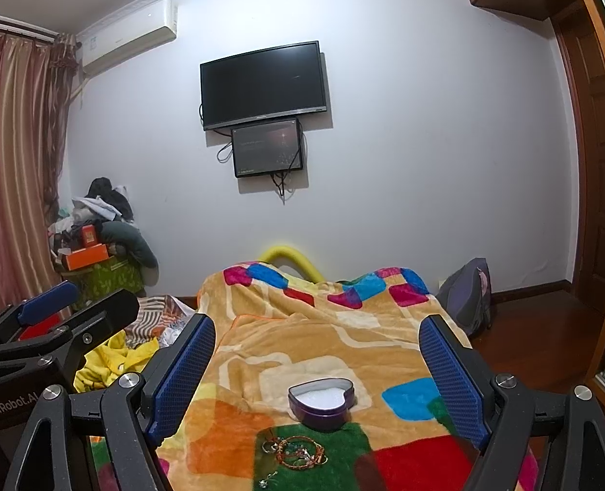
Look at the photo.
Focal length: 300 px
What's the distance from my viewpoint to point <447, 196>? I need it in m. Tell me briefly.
Point <447, 196> has a depth from the camera of 1.57 m.
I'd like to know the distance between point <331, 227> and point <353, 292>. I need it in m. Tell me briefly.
Point <331, 227> and point <353, 292> are 0.74 m apart.
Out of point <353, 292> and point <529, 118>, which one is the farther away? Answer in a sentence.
Of point <353, 292> and point <529, 118>, the camera is farther from point <529, 118>.
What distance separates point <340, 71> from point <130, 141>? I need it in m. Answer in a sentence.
The real-world distance between point <340, 71> and point <130, 141> is approximately 1.44 m.
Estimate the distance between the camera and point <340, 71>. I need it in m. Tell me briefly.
Point <340, 71> is at a depth of 1.48 m.
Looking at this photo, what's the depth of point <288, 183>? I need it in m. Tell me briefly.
The photo places point <288, 183> at a depth of 1.67 m.
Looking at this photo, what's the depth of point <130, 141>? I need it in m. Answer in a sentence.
From the look of it, point <130, 141> is 1.72 m from the camera.
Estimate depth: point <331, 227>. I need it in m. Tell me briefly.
The range from the camera to point <331, 227> is 1.69 m.
